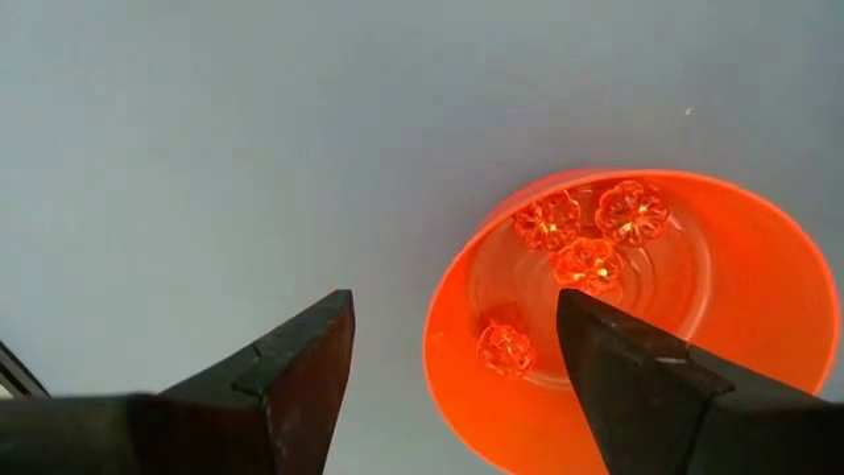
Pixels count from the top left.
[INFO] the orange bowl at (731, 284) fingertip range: 10.6 cm
